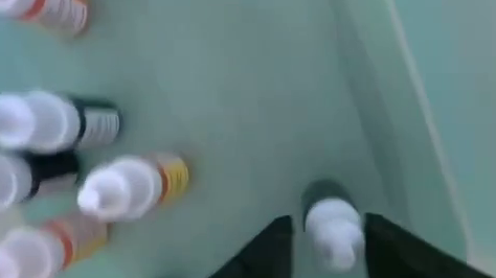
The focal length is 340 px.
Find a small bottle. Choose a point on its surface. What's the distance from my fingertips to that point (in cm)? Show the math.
Where the fingertips would meet: at (325, 223), depth ≈ 11.0 cm
Small bottle: at (43, 122), depth ≈ 10.0 cm
Ahead = object depth − fingertip depth = 10.0 − 11.0 = -1.0 cm
Right of the fingertips ≈ -8.5 cm
Down from the fingertips ≈ -3.1 cm
Straight-line distance = √(ahead² + right² + down²) = √((-1.0)² + (-8.5)² + (-3.1)²) = 9.1 cm
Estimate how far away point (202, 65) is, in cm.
13.1
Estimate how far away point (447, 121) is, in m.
0.128
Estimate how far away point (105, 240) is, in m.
0.138
